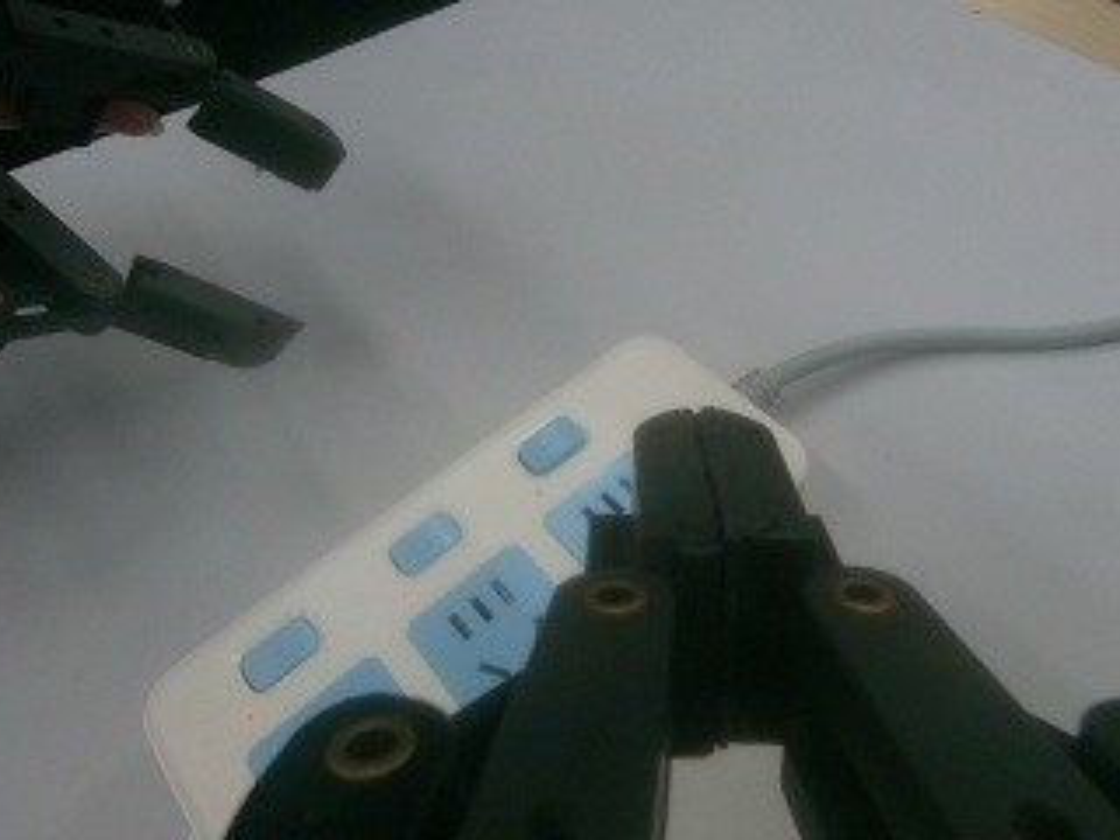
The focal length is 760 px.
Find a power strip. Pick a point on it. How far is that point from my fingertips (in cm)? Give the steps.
Where the fingertips would meet: at (688, 464), depth ~ 11.2 cm
Power strip: at (404, 621), depth ~ 18.3 cm
Forward = object depth - fingertip depth = 18.3 - 11.2 = 7.1 cm
Right of the fingertips ~ -6.3 cm
Down from the fingertips ~ 4.2 cm
Total distance = sqrt(forward**2 + right**2 + down**2) = sqrt(7.1**2 + (-6.3)**2 + 4.2**2) = 10.4 cm
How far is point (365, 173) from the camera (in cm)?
33.4
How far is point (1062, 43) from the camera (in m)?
0.393
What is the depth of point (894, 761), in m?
0.053
